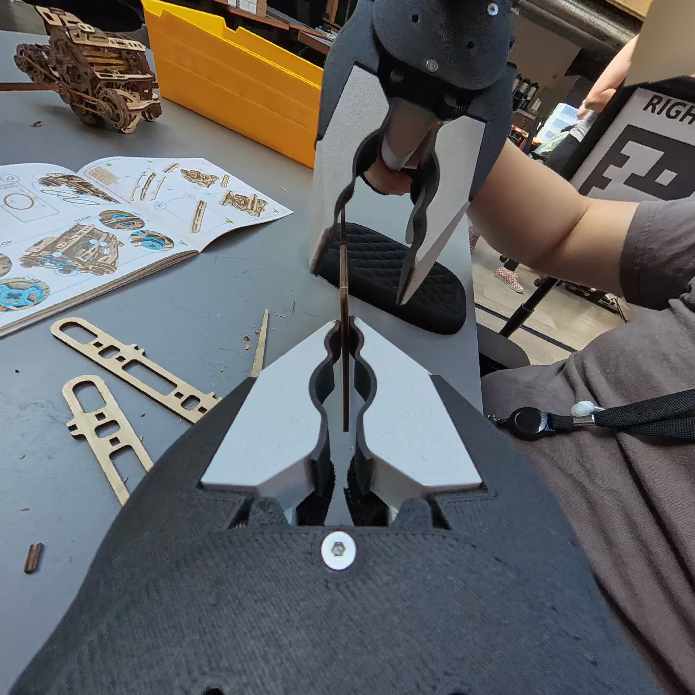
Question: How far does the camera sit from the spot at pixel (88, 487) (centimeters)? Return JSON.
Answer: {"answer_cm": 13.1}

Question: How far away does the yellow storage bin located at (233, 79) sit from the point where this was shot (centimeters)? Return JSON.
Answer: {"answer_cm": 41.7}

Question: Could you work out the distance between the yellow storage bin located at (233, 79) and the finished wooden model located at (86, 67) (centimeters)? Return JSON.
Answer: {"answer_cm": 19.4}

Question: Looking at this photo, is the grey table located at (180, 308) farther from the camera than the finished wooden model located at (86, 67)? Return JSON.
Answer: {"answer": false}

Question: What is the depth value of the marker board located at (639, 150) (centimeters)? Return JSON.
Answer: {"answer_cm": 50.8}

